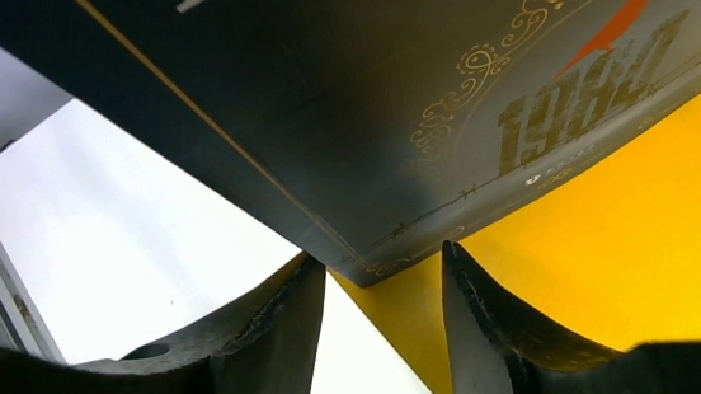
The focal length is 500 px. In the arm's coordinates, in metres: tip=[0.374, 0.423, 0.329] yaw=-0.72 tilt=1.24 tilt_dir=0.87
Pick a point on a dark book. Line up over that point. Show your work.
Dark book: pixel (381, 61)
Where the gripper would land: (382, 254)
Error right in the image ≈ 0.010 m
Error up in the image ≈ 0.006 m
Image right, in the arm's axes = (cos(yaw), sin(yaw)) = (cos(-0.72), sin(-0.72)) = (0.752, -0.659)
Image up, in the arm's axes = (-sin(yaw), cos(yaw)) = (0.659, 0.752)
Move = error right · image right + error up · image up = 0.010 · (0.752, -0.659) + 0.006 · (0.659, 0.752) = (0.011, -0.002) m
Target = tip + move = (0.374, 0.423) + (0.011, -0.002) = (0.385, 0.421) m
Length of the move = √(0.011² + (-0.002)²) = 0.011 m
Lined up already (within 0.02 m)? 0.011 < 0.02, so yes
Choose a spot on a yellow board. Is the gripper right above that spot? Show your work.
Yellow board: pixel (674, 242)
Where the gripper would land: (382, 254)
Error right in the image ≈ 0.096 m
Error up in the image ≈ 0.007 m
Image right, in the arm's axes = (cos(yaw), sin(yaw)) = (cos(-0.72), sin(-0.72)) = (0.752, -0.659)
Image up, in the arm's axes = (-sin(yaw), cos(yaw)) = (0.659, 0.752)
Move = error right · image right + error up · image up = 0.096 · (0.752, -0.659) + 0.007 · (0.659, 0.752) = (0.077, -0.058) m
Target = tip + move = (0.374, 0.423) + (0.077, -0.058) = (0.451, 0.365) m
Length of the move = √(0.077² + (-0.058)²) = 0.096 m
Lined up (within 0.02 m)? 0.096 ≥ 0.02, so no
